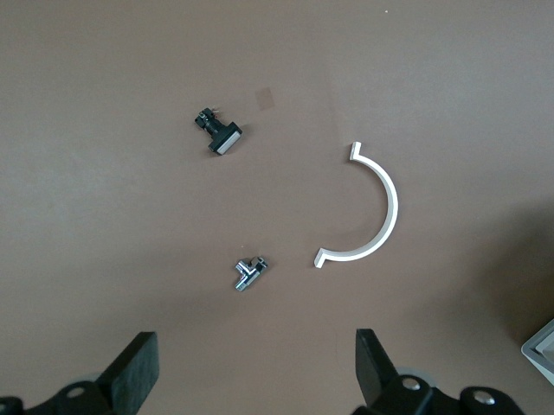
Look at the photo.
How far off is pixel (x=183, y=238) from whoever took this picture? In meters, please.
around 0.512m
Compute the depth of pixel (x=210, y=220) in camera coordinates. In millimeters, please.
around 510mm
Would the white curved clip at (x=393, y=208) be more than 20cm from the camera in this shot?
yes
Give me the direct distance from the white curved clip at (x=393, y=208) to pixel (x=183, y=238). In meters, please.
around 0.319m
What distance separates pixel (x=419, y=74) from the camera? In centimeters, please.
around 49.1cm
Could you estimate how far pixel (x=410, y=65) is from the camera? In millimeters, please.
around 489mm
